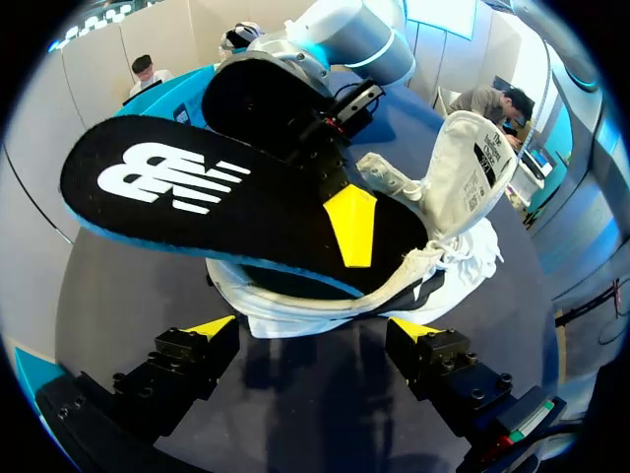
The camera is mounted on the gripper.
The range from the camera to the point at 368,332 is 17.8 cm.
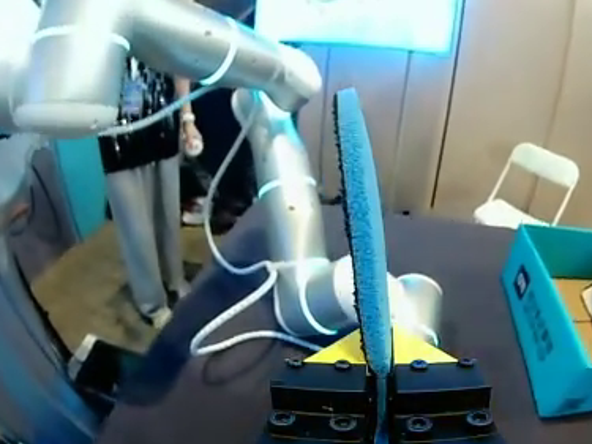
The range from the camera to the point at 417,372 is 8.1 cm.
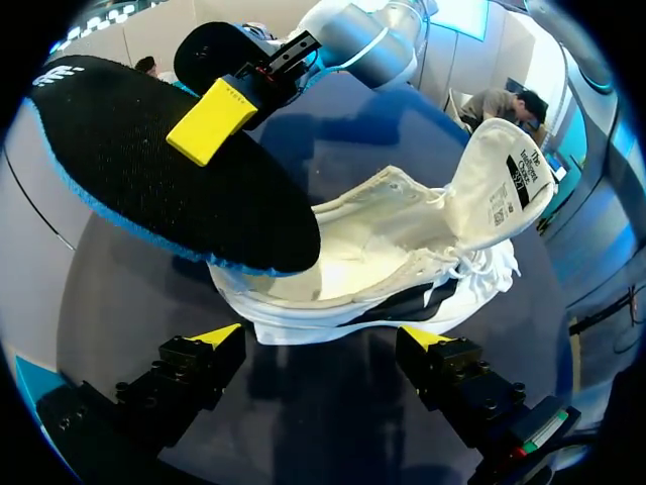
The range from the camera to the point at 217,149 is 7.2 cm.
